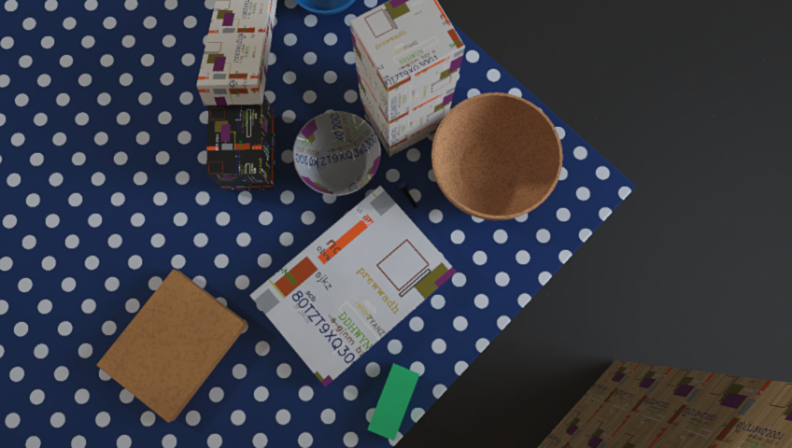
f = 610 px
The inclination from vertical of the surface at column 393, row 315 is 90 deg.
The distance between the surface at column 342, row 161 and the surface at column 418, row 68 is 9 inches.
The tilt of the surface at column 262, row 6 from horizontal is 23 deg.
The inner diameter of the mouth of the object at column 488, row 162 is 5 inches.
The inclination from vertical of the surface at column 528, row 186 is 49 deg.
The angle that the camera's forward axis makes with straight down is 10 deg.
